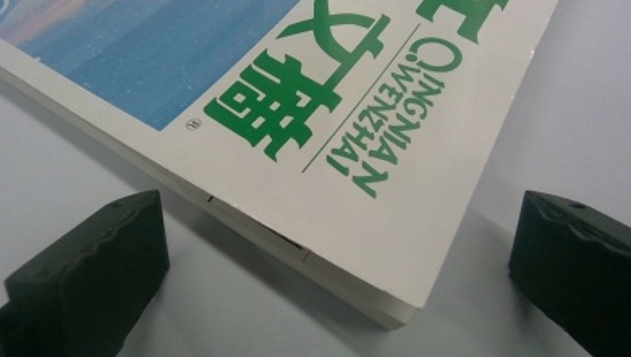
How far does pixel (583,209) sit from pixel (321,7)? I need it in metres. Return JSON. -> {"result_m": 0.093}
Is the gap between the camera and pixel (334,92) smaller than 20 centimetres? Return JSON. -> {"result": true}
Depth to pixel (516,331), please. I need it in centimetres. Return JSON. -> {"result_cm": 8.8}
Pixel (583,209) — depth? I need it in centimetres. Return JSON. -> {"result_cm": 7.2}
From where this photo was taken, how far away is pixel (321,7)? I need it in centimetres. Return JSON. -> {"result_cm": 11.6}
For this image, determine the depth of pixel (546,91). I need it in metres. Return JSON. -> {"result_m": 0.123}
